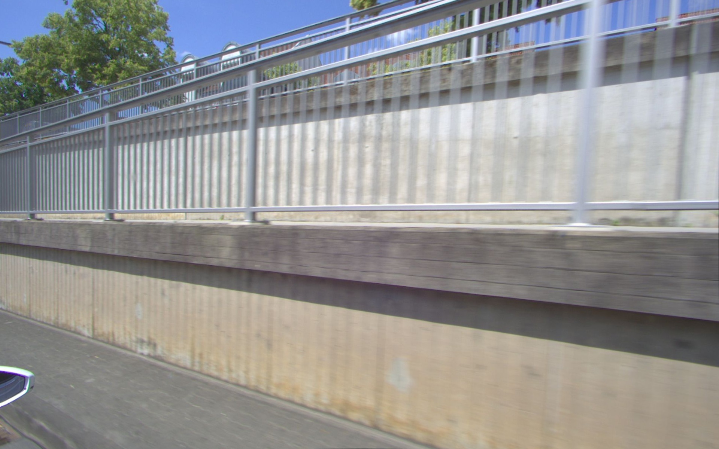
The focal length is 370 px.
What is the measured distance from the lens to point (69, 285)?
4.84 meters

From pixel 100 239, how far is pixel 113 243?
0.99 ft

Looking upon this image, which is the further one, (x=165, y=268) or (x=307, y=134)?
(x=165, y=268)

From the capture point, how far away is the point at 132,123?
414 cm

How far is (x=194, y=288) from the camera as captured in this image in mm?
3425

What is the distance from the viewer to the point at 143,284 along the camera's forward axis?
3877 mm

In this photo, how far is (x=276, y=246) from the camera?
273cm

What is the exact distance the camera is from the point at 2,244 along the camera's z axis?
6.21 meters

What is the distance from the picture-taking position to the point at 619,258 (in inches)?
64.6

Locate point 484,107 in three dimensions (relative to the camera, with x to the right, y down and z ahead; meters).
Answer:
(0.69, -0.66, 2.03)

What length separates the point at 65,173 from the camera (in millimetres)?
4962

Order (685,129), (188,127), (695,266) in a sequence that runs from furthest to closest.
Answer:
1. (685,129)
2. (188,127)
3. (695,266)

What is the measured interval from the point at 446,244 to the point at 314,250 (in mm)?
944

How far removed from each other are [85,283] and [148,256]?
5.47ft

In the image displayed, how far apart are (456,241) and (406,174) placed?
429 centimetres

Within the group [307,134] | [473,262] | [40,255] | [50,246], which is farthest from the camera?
[40,255]

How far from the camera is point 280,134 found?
2917 millimetres

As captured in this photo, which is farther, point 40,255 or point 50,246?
point 40,255

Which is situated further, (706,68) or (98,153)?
(98,153)

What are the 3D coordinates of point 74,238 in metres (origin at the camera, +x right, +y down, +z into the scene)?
(-3.50, 0.09, 4.51)

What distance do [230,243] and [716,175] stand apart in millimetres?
5297

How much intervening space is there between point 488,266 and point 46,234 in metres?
5.75

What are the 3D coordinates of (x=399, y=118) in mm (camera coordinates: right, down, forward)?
(256, -698, 2365)
